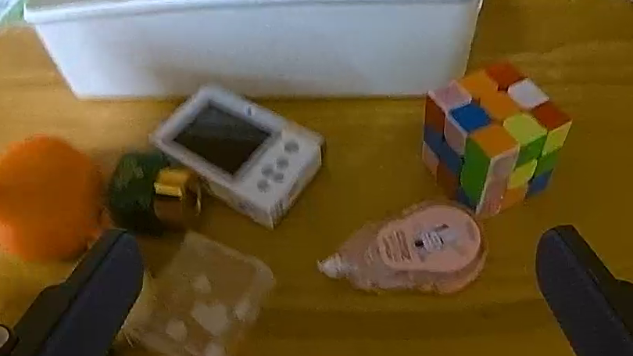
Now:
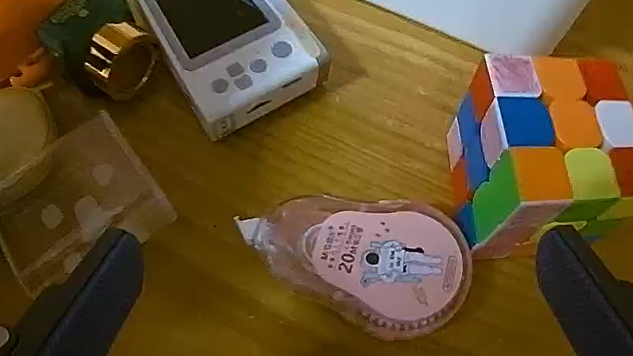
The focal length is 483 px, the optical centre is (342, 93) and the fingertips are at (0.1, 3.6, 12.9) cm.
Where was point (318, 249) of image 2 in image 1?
[383, 255]
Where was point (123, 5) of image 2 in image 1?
[163, 159]
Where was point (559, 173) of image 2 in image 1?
[504, 135]
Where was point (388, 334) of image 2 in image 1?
[453, 284]
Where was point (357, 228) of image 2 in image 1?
[400, 231]
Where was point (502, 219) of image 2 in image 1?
[485, 178]
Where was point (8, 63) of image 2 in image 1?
[80, 236]
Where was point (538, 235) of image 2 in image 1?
[511, 183]
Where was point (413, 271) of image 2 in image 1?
[448, 240]
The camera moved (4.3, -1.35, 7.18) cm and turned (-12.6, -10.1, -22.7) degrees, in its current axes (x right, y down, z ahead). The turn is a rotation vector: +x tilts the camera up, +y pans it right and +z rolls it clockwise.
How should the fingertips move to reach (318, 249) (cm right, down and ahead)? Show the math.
Match in image 1: (383, 255)
Lens distortion: small
With the camera's turn undone = (383, 255) rotated by (12.6, 10.1, 22.7) degrees = (421, 167)
Shift in x = 421 − 318 = 103 px
Pixels from centre = 421 − 342 = 79 px
Depth = (focal length × move right − pixels from centre × move ahead) ÷ shift = (483 × 4.3 − 79 × 7.18) ÷ 103 = (2076.9 − 567.22) ÷ 103 = 1509.68 ÷ 103 = 14.7 cm
Right of the camera ≈ -0.8 cm
Down from the camera ≈ 4.9 cm
Offset = (right, down, depth) − fingertips = (-0.8, 4.9, 14.7) − (0.1, 3.6, 12.9) = (-0.9, 1.3, 1.8) cm
Is that point where the fingertips would close? maybe
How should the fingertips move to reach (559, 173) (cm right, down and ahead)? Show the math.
Match in image 1: (504, 135)
Lens distortion: significant, but it mostly cancels in the depth
With the camera's turn undone = (504, 135) rotated by (12.6, 10.1, 22.7) degrees = (591, 111)
Shift in y = 111 − 173 = -62 px
Pixels from centre = 111 − 93 = 18 px
Depth = (focal length × move down − pixels from centre × move ahead) ÷ shift = (483 × (-1.35) − 18 × 7.18) ÷ (-62) = (-652.05 − 129.24) ÷ (-62) = -781.29 ÷ (-62) = 12.6 cm
Right of the camera ≈ 6.1 cm
Down from the camera ≈ 2.3 cm
Offset = (right, down, depth) − fingertips = (6.1, 2.3, 12.6) − (0.1, 3.6, 12.9) = (6.0, -1.3, -0.3) cm
Is that point where the fingertips would close? no
